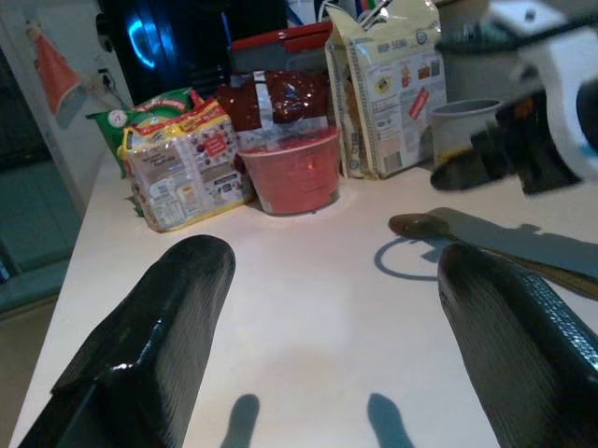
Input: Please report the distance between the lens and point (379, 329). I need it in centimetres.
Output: 25 centimetres
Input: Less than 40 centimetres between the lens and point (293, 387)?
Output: yep
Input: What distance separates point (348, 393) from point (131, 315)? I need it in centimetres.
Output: 17 centimetres
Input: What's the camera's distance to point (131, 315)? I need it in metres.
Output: 0.07 metres
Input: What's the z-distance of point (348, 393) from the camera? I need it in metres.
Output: 0.21 metres
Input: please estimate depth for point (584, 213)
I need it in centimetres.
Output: 33 centimetres
